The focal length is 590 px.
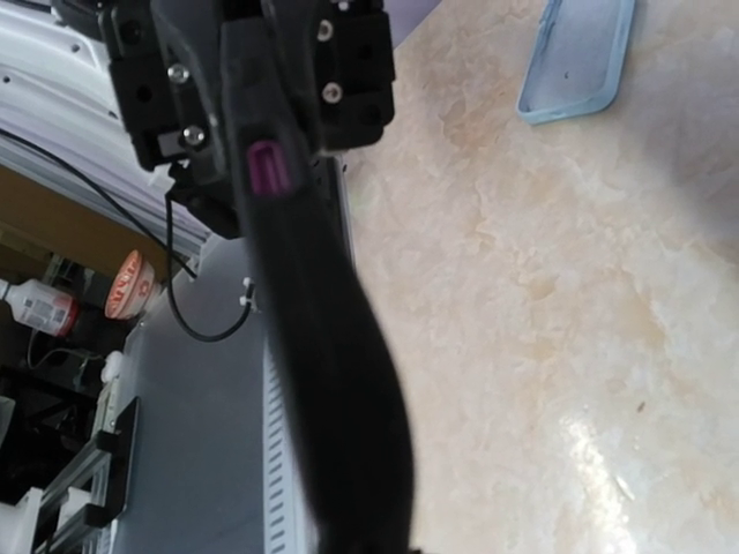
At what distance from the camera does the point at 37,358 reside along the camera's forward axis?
117.66 inches

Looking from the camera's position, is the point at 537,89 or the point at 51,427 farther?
the point at 51,427

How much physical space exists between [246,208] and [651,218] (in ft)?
0.868

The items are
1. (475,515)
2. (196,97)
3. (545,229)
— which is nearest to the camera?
(196,97)

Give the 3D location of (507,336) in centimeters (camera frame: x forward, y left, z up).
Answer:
(32.8, -8.1, -3.3)

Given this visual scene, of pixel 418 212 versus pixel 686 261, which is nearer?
pixel 686 261

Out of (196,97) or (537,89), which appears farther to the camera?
(537,89)

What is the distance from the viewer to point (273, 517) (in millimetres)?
420

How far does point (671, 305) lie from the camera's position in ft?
0.840

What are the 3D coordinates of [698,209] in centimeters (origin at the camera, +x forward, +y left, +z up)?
(26.4, -16.3, 3.3)

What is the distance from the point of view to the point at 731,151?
0.260 metres

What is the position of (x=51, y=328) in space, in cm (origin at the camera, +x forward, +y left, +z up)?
(88.3, 50.5, -8.2)

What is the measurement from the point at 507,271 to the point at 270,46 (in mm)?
247

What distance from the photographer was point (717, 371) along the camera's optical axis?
0.226m

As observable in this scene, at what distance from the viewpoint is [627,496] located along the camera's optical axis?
234mm

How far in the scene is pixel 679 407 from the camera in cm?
23.3

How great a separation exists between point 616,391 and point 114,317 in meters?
0.782

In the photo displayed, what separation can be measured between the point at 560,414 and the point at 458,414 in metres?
0.068

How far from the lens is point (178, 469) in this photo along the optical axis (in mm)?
585

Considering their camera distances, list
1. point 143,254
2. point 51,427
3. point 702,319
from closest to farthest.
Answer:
point 702,319
point 143,254
point 51,427

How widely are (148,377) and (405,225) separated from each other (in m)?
0.489

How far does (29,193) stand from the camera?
4.964ft

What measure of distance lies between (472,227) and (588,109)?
0.107m
